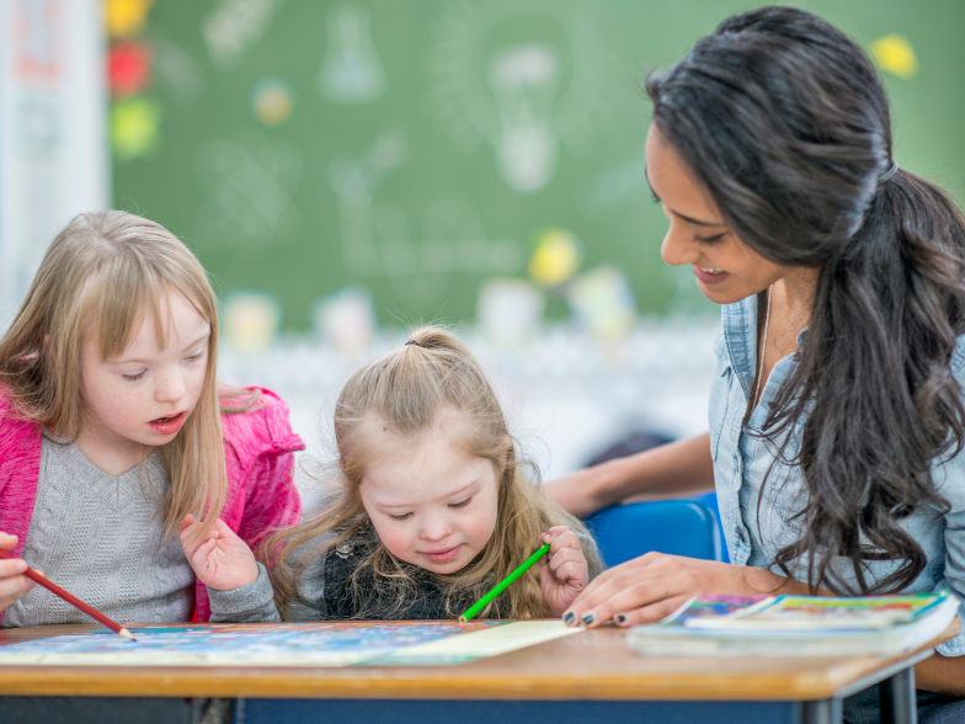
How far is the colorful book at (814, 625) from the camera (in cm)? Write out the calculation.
Opposite edges: (629, 630), (950, 621)
Physical size ≈ 21.5 cm
Apparent size = √((950 − 629)² + (630 − 621)²) = 321 px
Focal length ≈ 2390 px
Distance from the camera = focal length × physical size ÷ apparent size = 2390 × 21.5 ÷ 321 = 160.1 cm
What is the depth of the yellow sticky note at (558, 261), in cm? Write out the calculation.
Opposite edges: (570, 231), (543, 285)
Physical size ≈ 9.2 cm
Apparent size = √((570 − 543)² + (285 − 231)²) = 60 px
Distance from the camera = focal length × physical size ÷ apparent size = 2390 × 9.2 ÷ 60 = 366.5 cm
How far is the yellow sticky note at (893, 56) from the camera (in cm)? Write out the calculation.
Opposite edges: (871, 56), (916, 56)
Physical size ≈ 6.6 cm
Apparent size = 916 − 871 = 45 px
Distance from the camera = focal length × physical size ÷ apparent size = 2390 × 6.6 ÷ 45 = 350.5 cm
